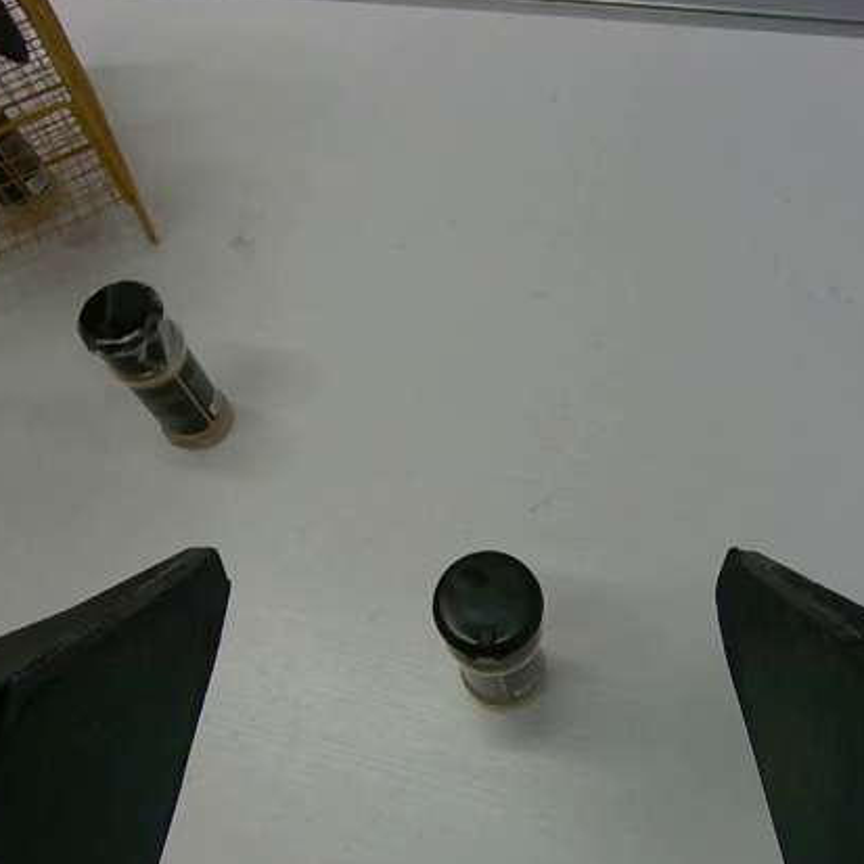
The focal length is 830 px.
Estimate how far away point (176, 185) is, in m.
0.572
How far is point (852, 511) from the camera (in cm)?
41.2
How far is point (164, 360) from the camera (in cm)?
39.8
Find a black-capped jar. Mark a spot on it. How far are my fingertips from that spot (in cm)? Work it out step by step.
Where the fingertips would meet: pixel (465, 566), depth ≈ 14.9 cm
Black-capped jar: pixel (488, 595), depth ≈ 30.3 cm
Forward = object depth - fingertip depth = 30.3 - 14.9 = 15.4 cm
Right of the fingertips ≈ 0.8 cm
Down from the fingertips ≈ 3.2 cm
Distance = sqrt(forward^2 + right^2 + down^2) = sqrt(15.4^2 + 0.8^2 + 3.2^2) = 15.7 cm
